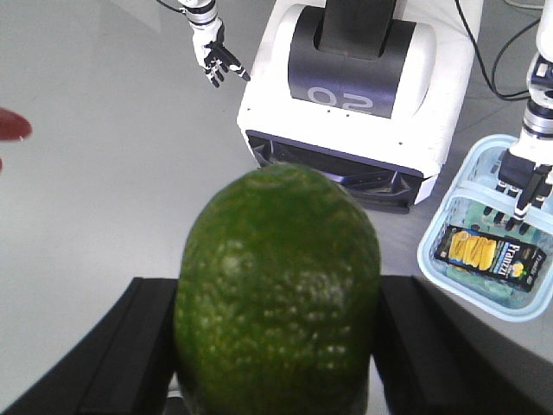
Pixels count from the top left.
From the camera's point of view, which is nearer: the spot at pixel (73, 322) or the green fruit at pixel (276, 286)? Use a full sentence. Of the spot at pixel (73, 322) and the green fruit at pixel (276, 286), the camera is closer to the green fruit at pixel (276, 286).
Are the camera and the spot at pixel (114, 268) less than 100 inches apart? yes
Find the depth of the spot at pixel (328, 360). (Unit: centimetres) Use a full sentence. The camera sees the spot at pixel (328, 360) at a depth of 9.5 centimetres.
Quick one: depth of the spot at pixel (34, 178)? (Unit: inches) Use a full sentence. The camera sees the spot at pixel (34, 178) at a depth of 51.4 inches.
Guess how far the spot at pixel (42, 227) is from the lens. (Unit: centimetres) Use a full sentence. The distance from the camera to the spot at pixel (42, 227) is 125.8 centimetres.
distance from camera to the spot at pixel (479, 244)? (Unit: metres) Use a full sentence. The spot at pixel (479, 244) appears at a camera distance of 0.893 metres.
